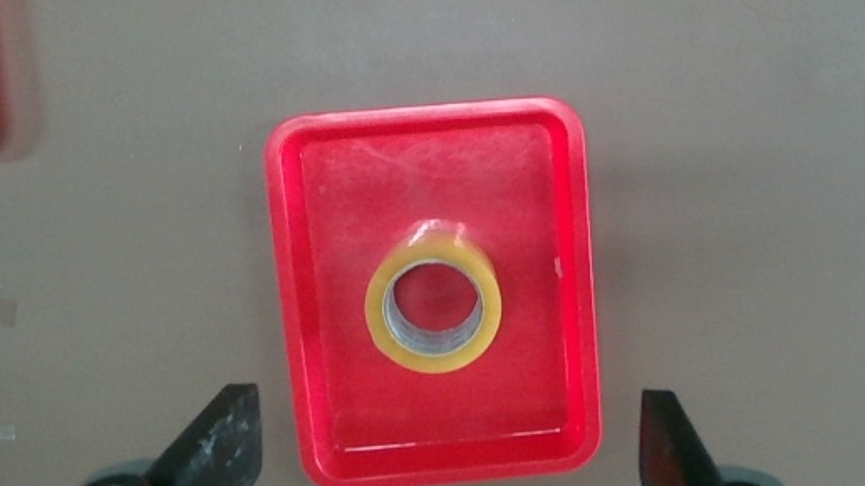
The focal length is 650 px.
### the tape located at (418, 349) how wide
11.2 cm

